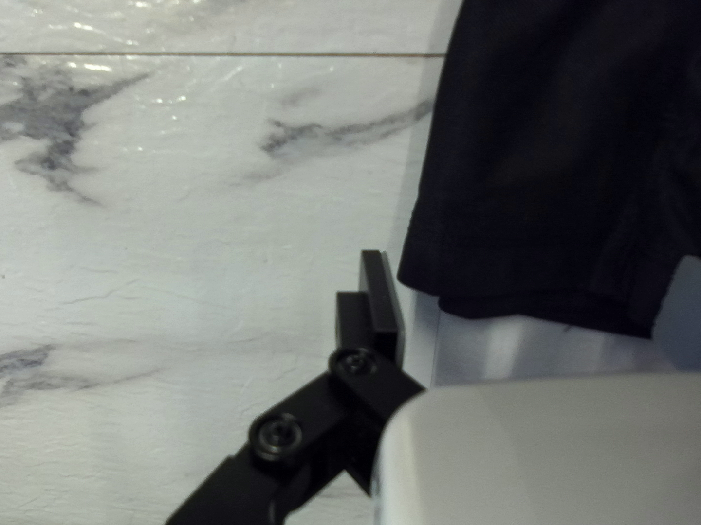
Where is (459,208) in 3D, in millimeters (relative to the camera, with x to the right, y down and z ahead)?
(36, -18, 172)

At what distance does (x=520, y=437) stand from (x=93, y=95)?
174 millimetres

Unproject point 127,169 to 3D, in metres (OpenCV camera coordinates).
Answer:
(-0.083, -0.035, 0.186)

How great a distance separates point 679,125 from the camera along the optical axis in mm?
167

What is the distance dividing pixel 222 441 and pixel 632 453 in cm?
20.3

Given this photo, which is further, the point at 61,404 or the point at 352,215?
the point at 61,404

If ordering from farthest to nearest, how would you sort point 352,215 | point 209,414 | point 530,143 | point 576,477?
point 209,414 > point 352,215 > point 530,143 > point 576,477

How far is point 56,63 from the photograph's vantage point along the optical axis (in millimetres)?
171

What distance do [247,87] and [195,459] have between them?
175mm

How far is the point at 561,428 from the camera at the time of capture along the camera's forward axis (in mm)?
74

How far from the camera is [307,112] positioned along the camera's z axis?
17.7 centimetres

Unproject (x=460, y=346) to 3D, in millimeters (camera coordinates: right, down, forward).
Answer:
(44, 35, 213)

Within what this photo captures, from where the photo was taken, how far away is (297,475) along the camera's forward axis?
0.09 m

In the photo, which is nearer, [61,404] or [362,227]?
[362,227]

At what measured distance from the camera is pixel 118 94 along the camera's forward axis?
0.575ft

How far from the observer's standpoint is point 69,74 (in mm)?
173

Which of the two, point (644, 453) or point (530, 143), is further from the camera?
point (530, 143)

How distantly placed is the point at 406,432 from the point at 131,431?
20.5 cm

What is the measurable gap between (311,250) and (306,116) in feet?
0.17

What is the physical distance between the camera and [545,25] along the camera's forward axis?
0.517 ft

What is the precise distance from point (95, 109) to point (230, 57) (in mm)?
53

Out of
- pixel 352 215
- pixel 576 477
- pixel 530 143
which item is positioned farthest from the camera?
pixel 352 215

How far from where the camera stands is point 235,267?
7.93 inches
